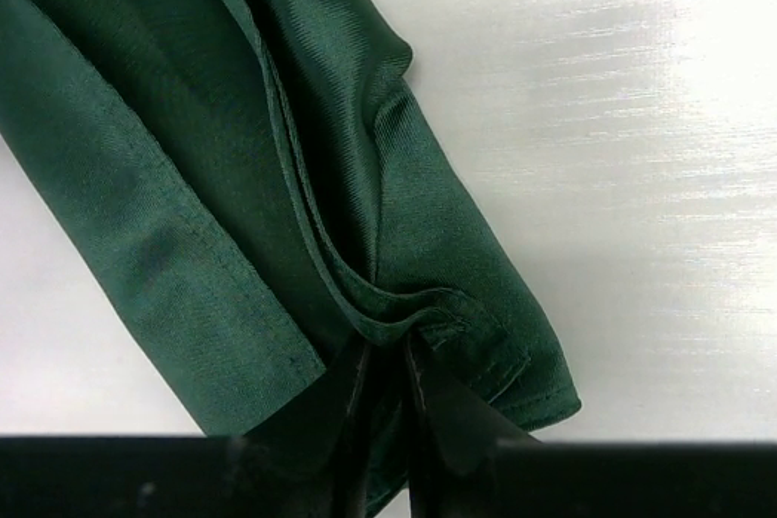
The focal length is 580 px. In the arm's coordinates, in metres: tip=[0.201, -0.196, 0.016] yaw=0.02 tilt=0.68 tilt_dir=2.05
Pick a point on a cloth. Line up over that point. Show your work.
Cloth: pixel (187, 74)
Spot straight below the gripper: (394, 334)
Error right in the image: about -0.056 m
Error up in the image: about 0.066 m
Image right, in the arm's axes = (cos(yaw), sin(yaw)) = (cos(0.02), sin(0.02)) = (1.000, 0.020)
Image up, in the arm's axes = (-sin(yaw), cos(yaw)) = (-0.020, 1.000)
Move = error right * image right + error up * image up = -0.056 * (1.000, 0.020) + 0.066 * (-0.020, 1.000) = (-0.057, 0.065) m
Goal = tip + move = (0.201, -0.196) + (-0.057, 0.065) = (0.144, -0.131) m
Distance to move = sqrt((-0.057)^2 + 0.065^2) = 0.086 m
Lined up to begin with (within 0.02 m)? 0.086 >= 0.02, so no
